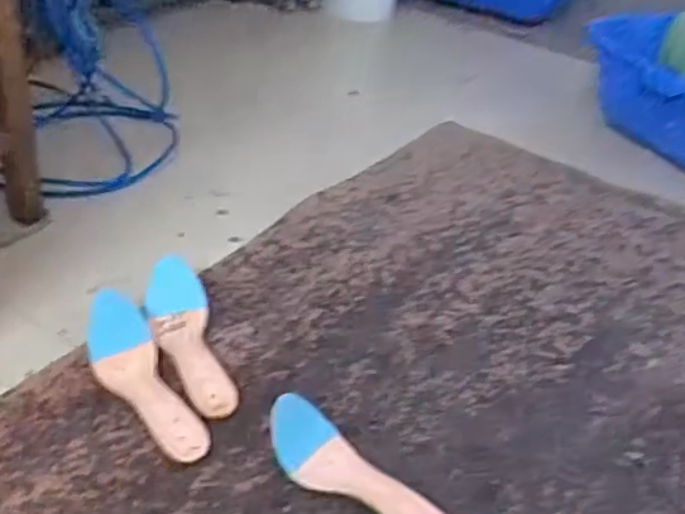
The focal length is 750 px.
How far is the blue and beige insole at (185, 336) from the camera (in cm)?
87.8
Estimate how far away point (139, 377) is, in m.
0.802
